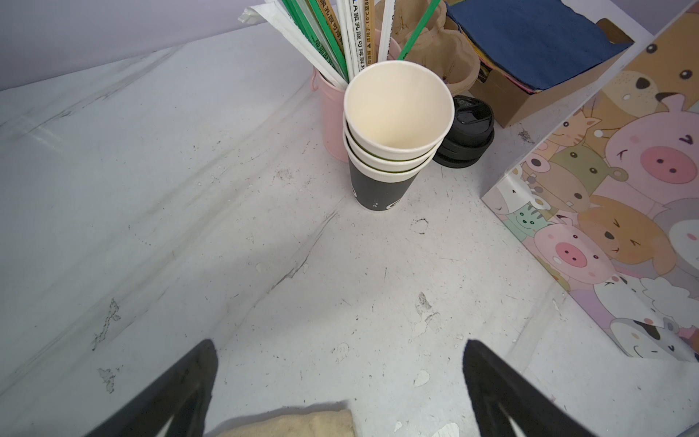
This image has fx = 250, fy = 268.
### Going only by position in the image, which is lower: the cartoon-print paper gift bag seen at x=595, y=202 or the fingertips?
the fingertips

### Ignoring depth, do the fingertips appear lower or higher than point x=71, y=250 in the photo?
lower

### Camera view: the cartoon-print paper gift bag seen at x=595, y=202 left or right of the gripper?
right

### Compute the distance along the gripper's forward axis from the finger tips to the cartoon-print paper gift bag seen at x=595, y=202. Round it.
roughly 13 centimetres

